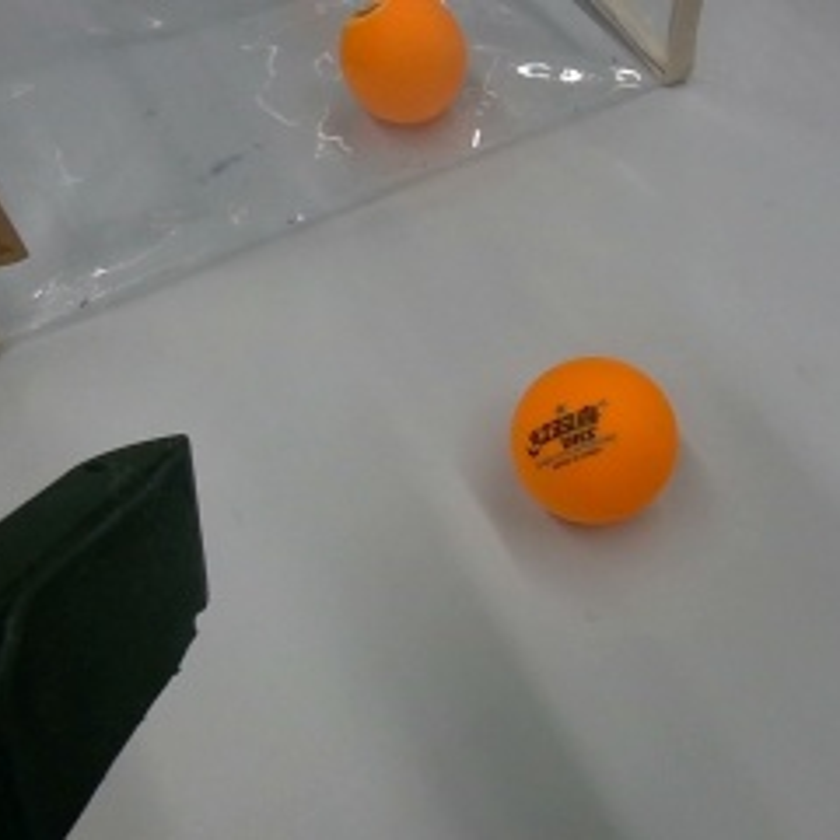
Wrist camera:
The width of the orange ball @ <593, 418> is 0.04 metres.
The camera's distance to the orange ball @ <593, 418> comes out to 0.17 metres.
